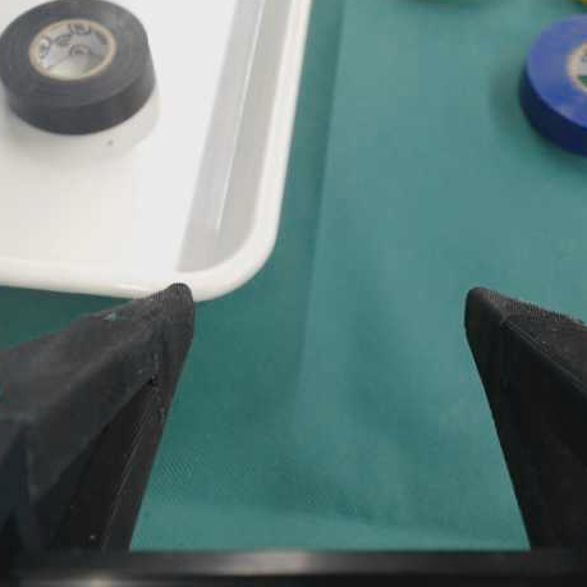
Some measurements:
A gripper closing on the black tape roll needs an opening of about 6.3cm.
